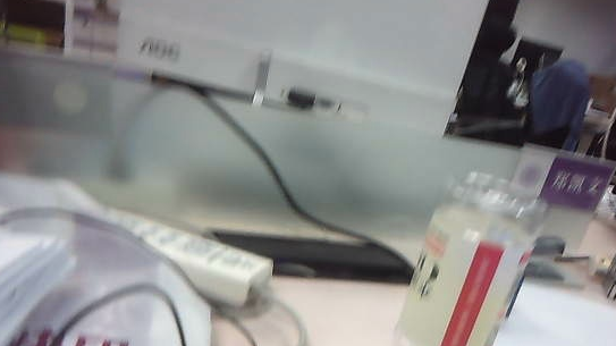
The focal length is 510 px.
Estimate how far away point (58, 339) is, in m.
0.35
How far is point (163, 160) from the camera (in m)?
0.63
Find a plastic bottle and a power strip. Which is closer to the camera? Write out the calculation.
Plastic bottle: at (481, 234), depth ≈ 29.7 cm
Power strip: at (224, 272), depth ≈ 46.6 cm
Compare the depths: 29.7 < 46.6
Answer: plastic bottle
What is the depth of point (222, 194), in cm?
67.1
